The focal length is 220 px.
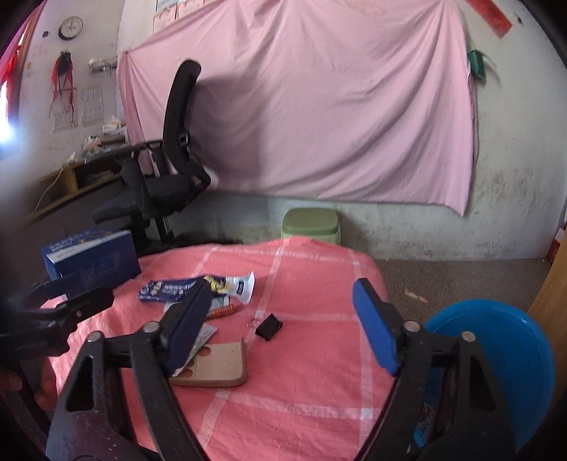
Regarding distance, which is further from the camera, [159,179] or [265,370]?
[159,179]

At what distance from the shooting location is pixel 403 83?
66.2 cm

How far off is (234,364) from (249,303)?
0.281 ft

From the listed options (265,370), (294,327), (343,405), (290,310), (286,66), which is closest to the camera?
(343,405)

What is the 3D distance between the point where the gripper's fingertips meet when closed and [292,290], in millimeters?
116

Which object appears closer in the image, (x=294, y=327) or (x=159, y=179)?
(x=294, y=327)

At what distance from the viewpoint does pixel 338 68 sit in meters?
0.732

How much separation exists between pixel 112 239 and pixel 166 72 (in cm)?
112.8

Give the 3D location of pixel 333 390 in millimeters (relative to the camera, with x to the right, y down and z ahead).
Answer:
(39, 120, 122)

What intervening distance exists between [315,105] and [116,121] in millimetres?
1252

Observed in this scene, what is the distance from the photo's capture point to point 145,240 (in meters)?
1.504

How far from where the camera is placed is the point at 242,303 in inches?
8.60

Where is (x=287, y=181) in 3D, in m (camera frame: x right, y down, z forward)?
(0.034, -0.208, 0.999)

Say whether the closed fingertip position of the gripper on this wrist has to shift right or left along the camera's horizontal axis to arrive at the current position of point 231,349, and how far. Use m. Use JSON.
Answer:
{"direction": "left", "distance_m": 0.044}

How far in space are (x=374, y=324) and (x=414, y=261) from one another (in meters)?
1.204

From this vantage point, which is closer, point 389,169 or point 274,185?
point 389,169

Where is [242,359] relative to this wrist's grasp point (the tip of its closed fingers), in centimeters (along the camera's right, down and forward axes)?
(-3.2, 7.4, 2.6)

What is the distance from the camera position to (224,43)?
75.9 centimetres

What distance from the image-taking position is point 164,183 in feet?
2.811

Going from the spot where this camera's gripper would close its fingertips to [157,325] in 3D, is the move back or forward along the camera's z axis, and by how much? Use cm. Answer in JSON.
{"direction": "back", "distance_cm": 6.0}

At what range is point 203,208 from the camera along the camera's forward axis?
1237 millimetres

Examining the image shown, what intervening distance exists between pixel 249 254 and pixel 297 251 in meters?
0.067

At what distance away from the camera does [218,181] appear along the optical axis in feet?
3.550

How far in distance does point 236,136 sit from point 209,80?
1.115ft

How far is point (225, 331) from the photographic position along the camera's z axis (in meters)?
0.194

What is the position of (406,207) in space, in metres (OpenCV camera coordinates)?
(0.623, -0.089, 0.940)

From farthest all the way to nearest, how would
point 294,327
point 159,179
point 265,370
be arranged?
point 159,179, point 294,327, point 265,370
